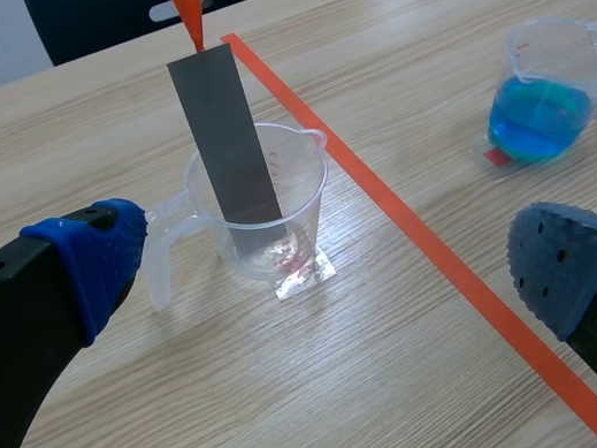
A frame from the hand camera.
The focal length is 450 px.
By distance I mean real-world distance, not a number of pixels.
Prompt: Any idea how far point (315, 160) is from point (329, 409)? Reply in plain English.
Response: Looks like 161 millimetres.

Prompt: Any idea how far point (208, 197) is from point (375, 128)? Reply in plain English.
Response: Looks like 198 millimetres.

Prompt: Any idea how far point (337, 293) is from point (383, 273)? Reply in plain English.
Response: Looks like 39 millimetres.

